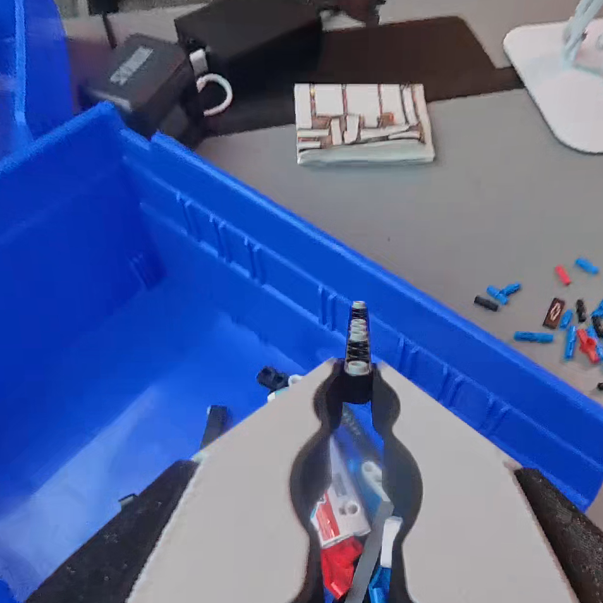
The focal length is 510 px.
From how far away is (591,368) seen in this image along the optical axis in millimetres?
295

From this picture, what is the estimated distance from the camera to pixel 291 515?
0.08 m

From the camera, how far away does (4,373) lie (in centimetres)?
29.7

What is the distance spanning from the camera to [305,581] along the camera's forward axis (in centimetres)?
6.6

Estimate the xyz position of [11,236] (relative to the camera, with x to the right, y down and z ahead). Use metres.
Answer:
(-0.136, -0.024, 0.276)

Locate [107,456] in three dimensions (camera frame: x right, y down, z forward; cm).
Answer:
(-10.4, 8.8, 27.8)

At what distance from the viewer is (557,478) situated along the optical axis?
0.643ft

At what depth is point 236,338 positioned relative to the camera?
1.055 feet

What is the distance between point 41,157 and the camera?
27.3 cm

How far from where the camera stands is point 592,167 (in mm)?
406

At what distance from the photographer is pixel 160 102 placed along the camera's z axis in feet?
1.26

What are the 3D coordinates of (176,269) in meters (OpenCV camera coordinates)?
(-0.076, -0.013, 0.346)
